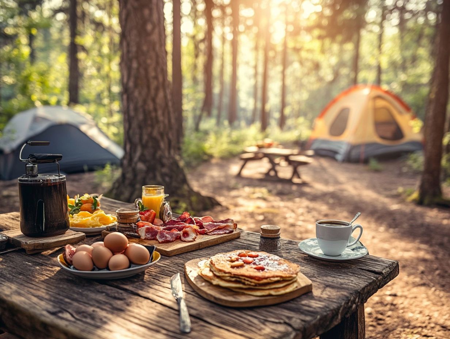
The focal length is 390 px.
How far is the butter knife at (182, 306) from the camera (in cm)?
132.3
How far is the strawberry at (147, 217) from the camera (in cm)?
223.2
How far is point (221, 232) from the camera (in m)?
2.176
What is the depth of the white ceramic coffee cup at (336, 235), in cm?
178.7
